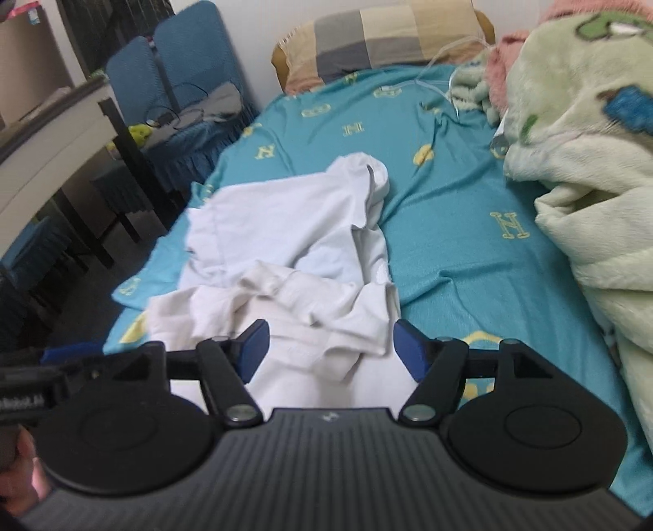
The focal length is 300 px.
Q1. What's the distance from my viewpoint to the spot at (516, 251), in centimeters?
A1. about 29.2 cm

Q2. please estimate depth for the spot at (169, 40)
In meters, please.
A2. about 0.999 m

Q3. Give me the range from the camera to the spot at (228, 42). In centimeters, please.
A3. about 105.5 cm

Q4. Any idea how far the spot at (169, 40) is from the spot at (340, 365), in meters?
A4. about 1.534 m

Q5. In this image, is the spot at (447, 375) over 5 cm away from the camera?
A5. yes

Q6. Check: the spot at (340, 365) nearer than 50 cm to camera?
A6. yes

